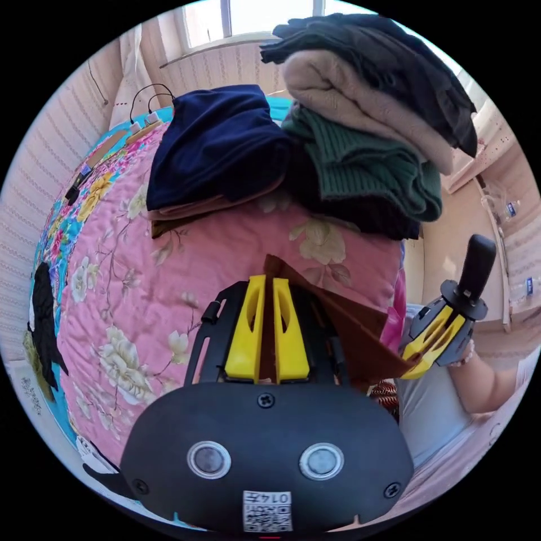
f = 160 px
So how far away from us is point (354, 287) in this picture?
22.9 centimetres
how far away is point (329, 157) from the camera in this shot
14.1 centimetres
Is point (304, 239) or is point (354, 187) the farther one from the camera?
point (304, 239)
Which is the more distant of point (385, 155) and point (382, 175)?
point (382, 175)
How far is point (359, 180) from me, looking through this camera?
15.3 centimetres
Between point (359, 180) and point (304, 239), how far is it?
12.2 centimetres
